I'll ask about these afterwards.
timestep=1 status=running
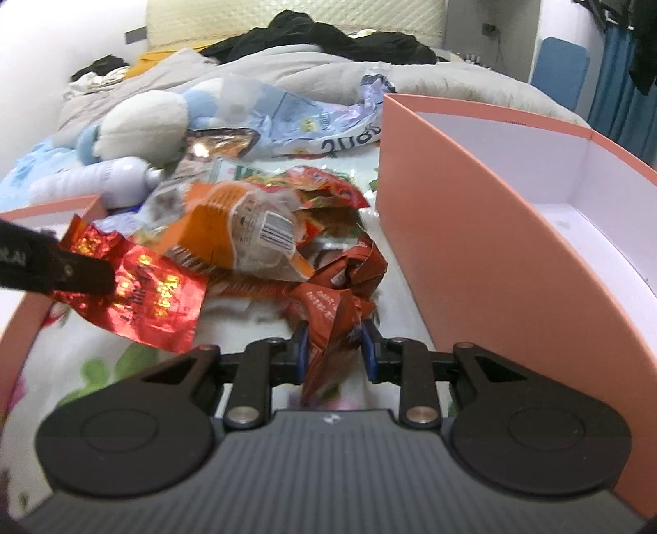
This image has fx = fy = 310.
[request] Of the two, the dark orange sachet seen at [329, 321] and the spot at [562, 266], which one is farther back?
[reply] dark orange sachet seen at [329, 321]
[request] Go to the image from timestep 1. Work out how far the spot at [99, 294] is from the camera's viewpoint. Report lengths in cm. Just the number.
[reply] 13.1
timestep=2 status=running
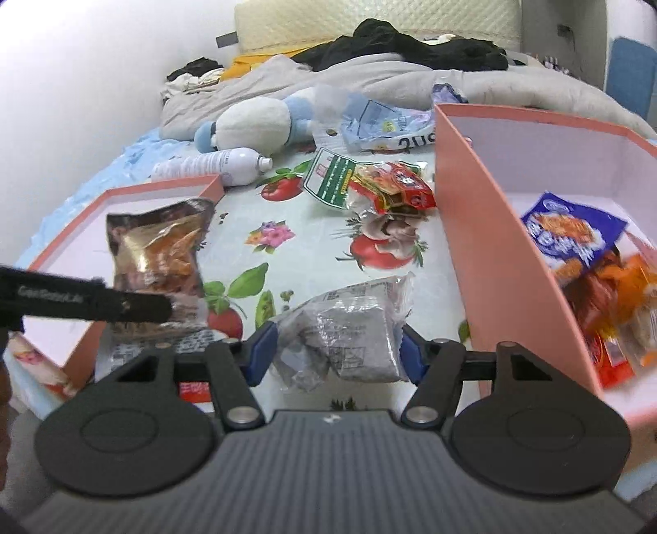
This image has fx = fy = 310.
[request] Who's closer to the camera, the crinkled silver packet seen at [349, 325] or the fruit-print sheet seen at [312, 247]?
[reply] crinkled silver packet
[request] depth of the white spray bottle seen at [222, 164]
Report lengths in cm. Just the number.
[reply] 42.7
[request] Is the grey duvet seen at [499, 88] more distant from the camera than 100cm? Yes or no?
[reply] no
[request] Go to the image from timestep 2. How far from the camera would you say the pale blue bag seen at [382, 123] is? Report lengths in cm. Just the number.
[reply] 50.9
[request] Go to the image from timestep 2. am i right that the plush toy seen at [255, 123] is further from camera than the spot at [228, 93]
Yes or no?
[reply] no
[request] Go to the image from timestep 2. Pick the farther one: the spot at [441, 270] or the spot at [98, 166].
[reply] spot at [98, 166]
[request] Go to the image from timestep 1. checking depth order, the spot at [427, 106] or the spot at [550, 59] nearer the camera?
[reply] spot at [427, 106]
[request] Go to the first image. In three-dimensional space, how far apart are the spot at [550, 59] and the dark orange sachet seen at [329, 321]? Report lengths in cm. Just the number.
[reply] 190.6
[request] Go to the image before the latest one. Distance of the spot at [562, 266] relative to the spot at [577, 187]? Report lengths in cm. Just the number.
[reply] 36.9
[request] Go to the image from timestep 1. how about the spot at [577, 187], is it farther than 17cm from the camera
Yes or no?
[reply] yes
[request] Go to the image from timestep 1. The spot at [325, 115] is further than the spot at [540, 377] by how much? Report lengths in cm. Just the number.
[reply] 36.7
